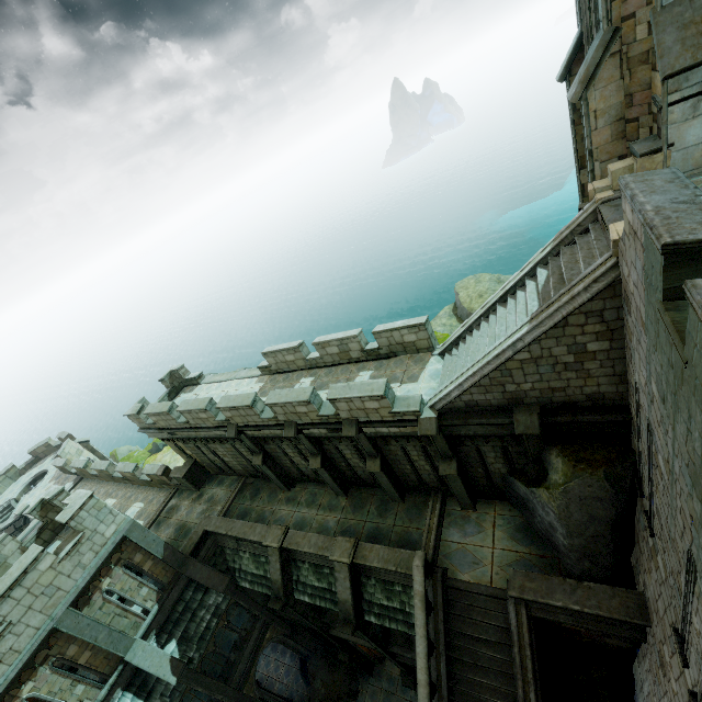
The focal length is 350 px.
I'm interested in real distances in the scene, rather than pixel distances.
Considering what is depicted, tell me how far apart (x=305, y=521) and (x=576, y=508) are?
11064 mm

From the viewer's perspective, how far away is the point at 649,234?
4.21 metres

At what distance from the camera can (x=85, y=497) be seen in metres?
13.6

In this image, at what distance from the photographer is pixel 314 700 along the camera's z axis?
19.2 m

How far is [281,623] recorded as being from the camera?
18859 millimetres

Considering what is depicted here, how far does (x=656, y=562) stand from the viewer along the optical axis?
777 centimetres

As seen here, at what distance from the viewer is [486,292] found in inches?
857

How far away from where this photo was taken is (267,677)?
21.1 metres

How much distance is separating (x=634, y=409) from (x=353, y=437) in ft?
28.4

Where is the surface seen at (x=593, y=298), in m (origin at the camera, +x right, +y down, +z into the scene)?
(4.95, -1.06, 7.14)

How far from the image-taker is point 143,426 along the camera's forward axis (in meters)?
19.8

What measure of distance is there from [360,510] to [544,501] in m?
7.73

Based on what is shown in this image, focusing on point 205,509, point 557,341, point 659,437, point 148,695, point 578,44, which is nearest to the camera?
point 659,437

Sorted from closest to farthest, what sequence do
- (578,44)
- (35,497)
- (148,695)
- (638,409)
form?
(638,409), (578,44), (148,695), (35,497)

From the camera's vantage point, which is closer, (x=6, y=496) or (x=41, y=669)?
(x=41, y=669)

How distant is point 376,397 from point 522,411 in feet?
13.7

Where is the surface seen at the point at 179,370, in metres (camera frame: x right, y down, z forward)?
(-10.50, 1.17, 21.47)

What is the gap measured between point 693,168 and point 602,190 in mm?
1631

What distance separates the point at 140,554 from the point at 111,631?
2592 mm

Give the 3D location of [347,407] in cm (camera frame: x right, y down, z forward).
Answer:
(-13, 194, 1207)

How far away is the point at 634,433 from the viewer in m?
8.27

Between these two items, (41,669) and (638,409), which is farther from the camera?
(41,669)
